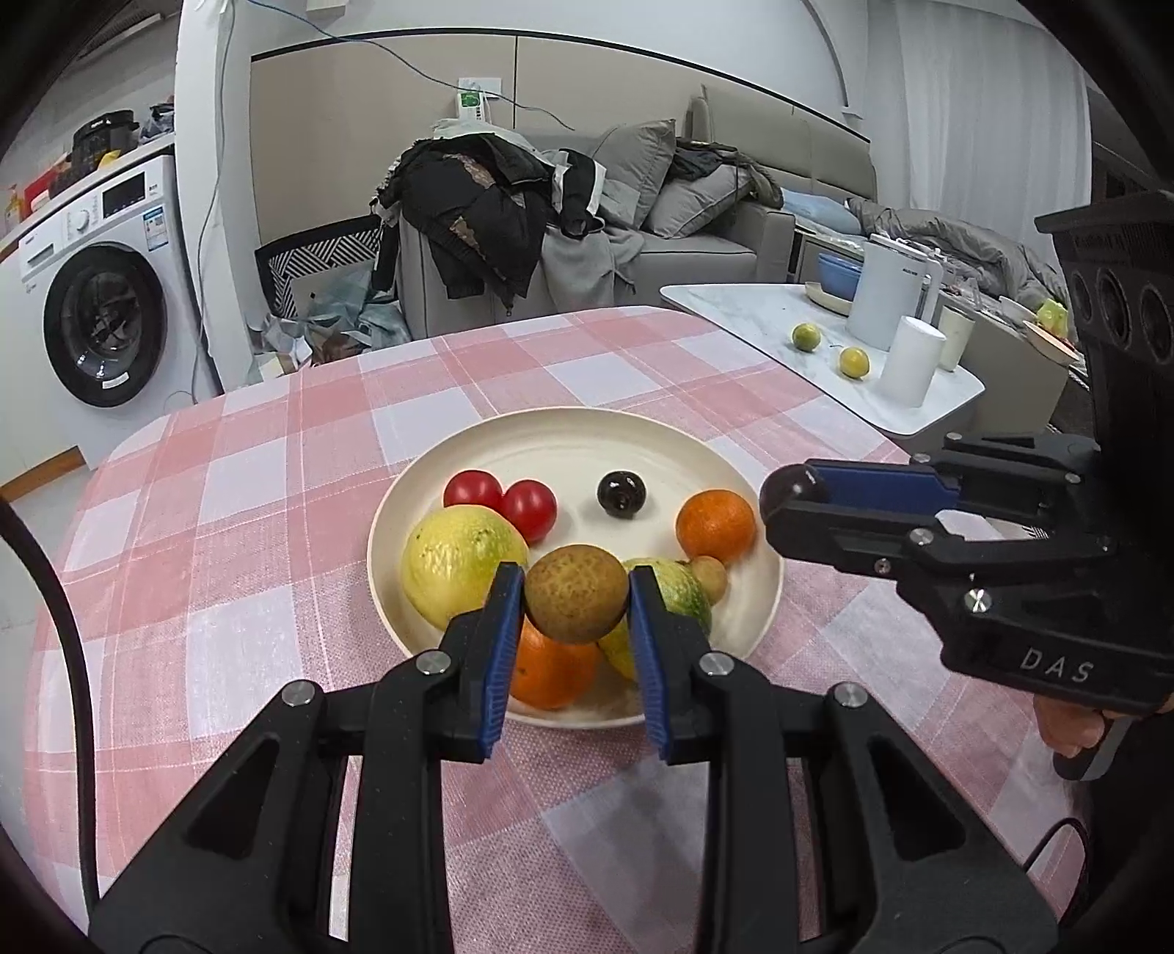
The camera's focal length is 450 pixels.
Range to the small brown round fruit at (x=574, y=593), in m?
0.115 metres
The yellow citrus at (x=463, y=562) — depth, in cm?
18.3 centimetres
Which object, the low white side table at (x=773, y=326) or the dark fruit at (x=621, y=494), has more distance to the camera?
The low white side table
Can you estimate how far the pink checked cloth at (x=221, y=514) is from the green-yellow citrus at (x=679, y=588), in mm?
326 millimetres
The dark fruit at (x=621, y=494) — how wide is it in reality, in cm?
3.1 centimetres
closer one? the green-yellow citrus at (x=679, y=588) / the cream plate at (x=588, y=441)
The green-yellow citrus
